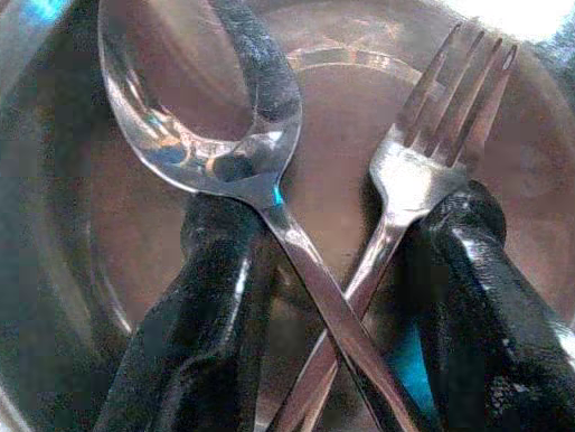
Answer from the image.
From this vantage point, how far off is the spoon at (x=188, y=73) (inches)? 4.1
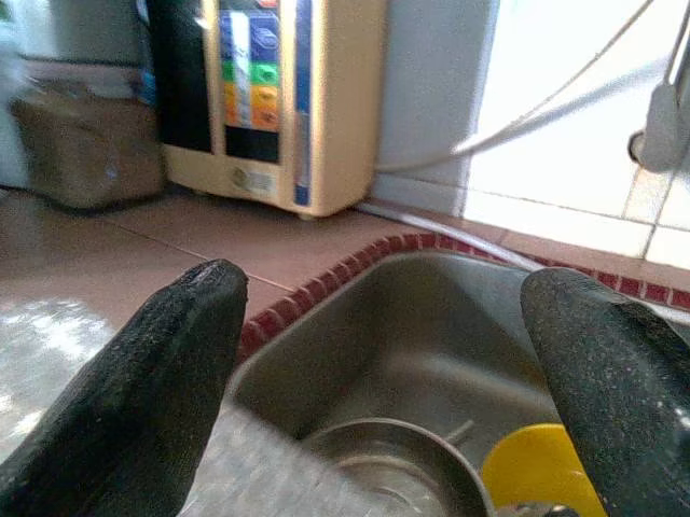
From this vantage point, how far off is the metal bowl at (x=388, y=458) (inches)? 13.9
